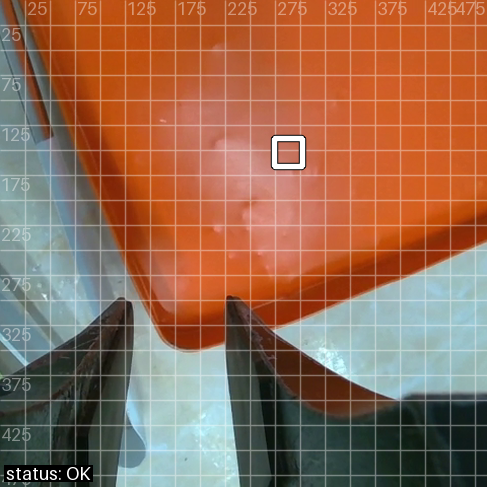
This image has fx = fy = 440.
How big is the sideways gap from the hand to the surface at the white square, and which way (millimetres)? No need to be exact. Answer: My estimate is 46 millimetres right.
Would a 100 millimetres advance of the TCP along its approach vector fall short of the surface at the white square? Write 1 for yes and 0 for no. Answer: 0
